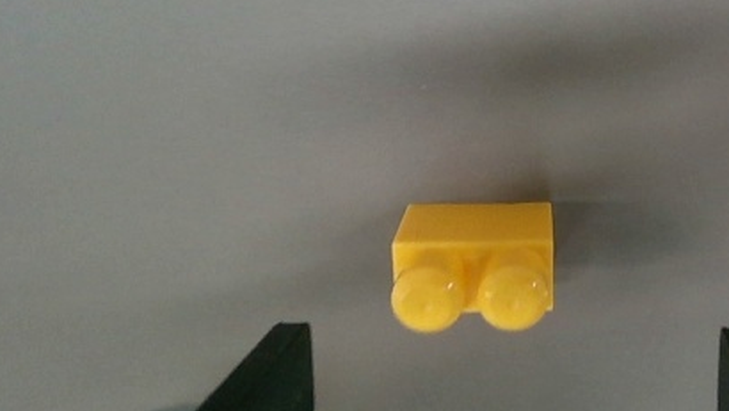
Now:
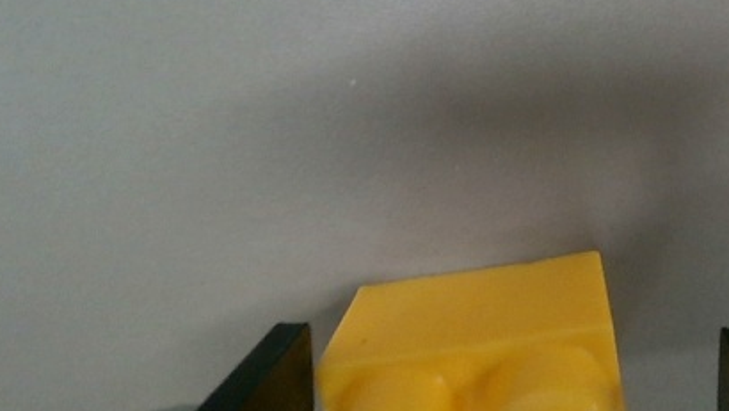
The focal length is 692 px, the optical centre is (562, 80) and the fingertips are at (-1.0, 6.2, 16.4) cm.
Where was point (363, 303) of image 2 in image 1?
[413, 213]
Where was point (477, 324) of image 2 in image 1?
[479, 232]
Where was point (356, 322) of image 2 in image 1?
[411, 223]
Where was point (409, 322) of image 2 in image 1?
[441, 227]
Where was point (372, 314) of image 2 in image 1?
[419, 219]
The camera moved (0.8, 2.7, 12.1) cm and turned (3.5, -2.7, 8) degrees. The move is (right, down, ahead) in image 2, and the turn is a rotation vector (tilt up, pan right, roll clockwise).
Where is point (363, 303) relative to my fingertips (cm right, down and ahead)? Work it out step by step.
In image 1: (413, 213)
Lens distortion: small
With the camera's turn undone = (413, 213) rotated by (-3.5, 2.7, -8) degrees = (468, 273)
Shift in x = 468 - 363 = 105 px
Pixels from centre = 468 - 562 = -94 px
Depth = (focal length * move right - pixels from centre * move ahead) / shift = (692 * 0.8 - (-94) * 12.1) / 105 = (553.6 - (-1137.4)) / 105 = 1691 / 105 = 16.1 cm
Right of the camera = (x - centre x) * depth / focal length = (363 - 562) * 16.1 / 692 = -4.6 cm
Down from the camera = (y - centre y) * depth / focal length = (303 - 80) * 16.1 / 692 = 5.2 cm
From the fingertips = (right, down, depth) - fingertips = (-4.6, 5.2, 16.1) - (-1.0, 6.2, 16.4) = (-3.6, -1.0, -0.3) cm
Would closing now pinch that exact spot? maybe
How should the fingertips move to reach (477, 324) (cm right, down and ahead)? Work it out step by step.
In image 1: (479, 232)
Lens distortion: small
With the camera's turn undone = (479, 232) rotated by (-3.5, 2.7, -8) degrees = (536, 284)
Shift in x = 536 - 477 = 59 px
Pixels from centre = 536 - 562 = -26 px
Depth = (focal length * move right - pixels from centre * move ahead) / shift = (692 * 0.8 - (-26) * 12.1) / 59 = (553.6 - (-314.6)) / 59 = 868.2 / 59 = 14.7 cm
Right of the camera = (x - centre x) * depth / focal length = (477 - 562) * 14.7 / 692 = -1.8 cm
Down from the camera = (y - centre y) * depth / focal length = (324 - 80) * 14.7 / 692 = 5.2 cm
From the fingertips = (right, down, depth) - fingertips = (-1.8, 5.2, 14.7) - (-1.0, 6.2, 16.4) = (-0.8, -1.0, -1.7) cm
Would closing now pinch that exact spot? maybe
